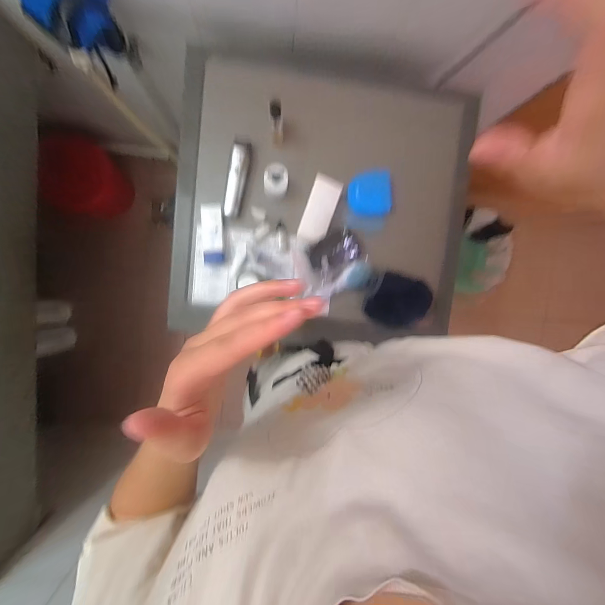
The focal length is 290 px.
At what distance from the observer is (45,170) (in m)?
1.04

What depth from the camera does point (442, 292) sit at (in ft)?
2.05

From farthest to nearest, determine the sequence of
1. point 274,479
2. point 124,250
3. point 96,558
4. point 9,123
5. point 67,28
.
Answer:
1. point 124,250
2. point 9,123
3. point 67,28
4. point 96,558
5. point 274,479

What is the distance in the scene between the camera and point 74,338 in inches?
52.89

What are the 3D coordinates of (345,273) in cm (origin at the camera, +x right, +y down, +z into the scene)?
(8.5, -5.6, 57.6)

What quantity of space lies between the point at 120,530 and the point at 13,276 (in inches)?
27.53

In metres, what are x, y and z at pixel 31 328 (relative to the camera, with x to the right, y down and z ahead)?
(-0.704, 0.068, 0.762)

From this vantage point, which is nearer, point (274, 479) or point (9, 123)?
point (274, 479)

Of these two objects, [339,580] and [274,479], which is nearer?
[339,580]

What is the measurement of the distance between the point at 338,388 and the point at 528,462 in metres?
0.18

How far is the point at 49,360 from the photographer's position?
117.0 centimetres

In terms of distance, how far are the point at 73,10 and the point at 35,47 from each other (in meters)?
0.41

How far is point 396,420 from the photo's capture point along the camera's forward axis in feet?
0.84

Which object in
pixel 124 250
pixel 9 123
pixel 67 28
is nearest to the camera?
pixel 67 28

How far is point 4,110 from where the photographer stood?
2.105 feet

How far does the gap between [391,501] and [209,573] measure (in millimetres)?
133

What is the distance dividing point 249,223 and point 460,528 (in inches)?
21.24

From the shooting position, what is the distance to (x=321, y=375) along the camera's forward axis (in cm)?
37.4

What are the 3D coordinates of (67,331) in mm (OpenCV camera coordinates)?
(-1042, 127, 1303)

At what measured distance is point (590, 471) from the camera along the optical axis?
0.613 feet

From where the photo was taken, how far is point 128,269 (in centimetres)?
148.1

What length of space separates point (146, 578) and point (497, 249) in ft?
5.29

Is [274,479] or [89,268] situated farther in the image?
[89,268]
